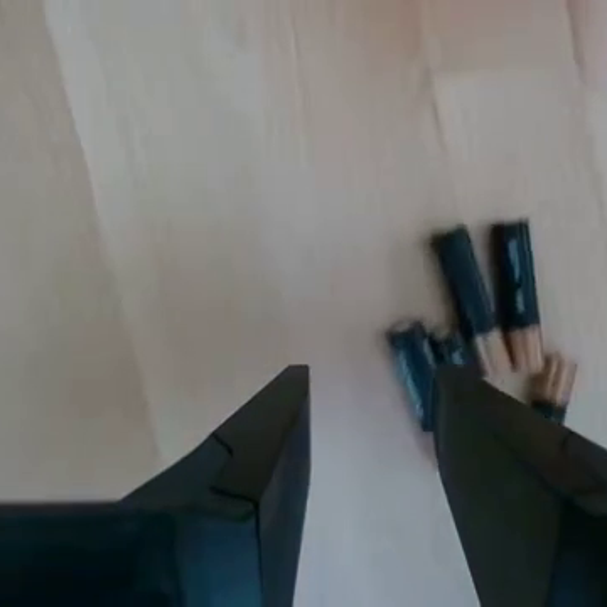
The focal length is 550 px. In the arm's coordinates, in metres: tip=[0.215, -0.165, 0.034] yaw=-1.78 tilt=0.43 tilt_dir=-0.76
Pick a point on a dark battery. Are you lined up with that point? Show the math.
Dark battery: at (407, 336)
Where the gripper would land: (316, 370)
Gap right in the image ≈ 0.024 m
Gap up in the image ≈ 0.009 m
Image right, in the arm's axes = (cos(yaw), sin(yaw)) = (cos(-1.78), sin(-1.78)) = (-0.208, -0.978)
Image up, in the arm's axes = (-sin(yaw), cos(yaw)) = (0.978, -0.208)
Move = gap right × image right + gap up × image up = 0.024 × (-0.208, -0.978) + 0.009 × (0.978, -0.208) = (0.004, -0.025) m
Target = tip + move = (0.215, -0.165) + (0.004, -0.025) = (0.219, -0.190) m
Length of the move = √(0.004² + (-0.025)²) = 0.025 m
Lined up (within 0.02 m)? 0.025 ≥ 0.02, so no
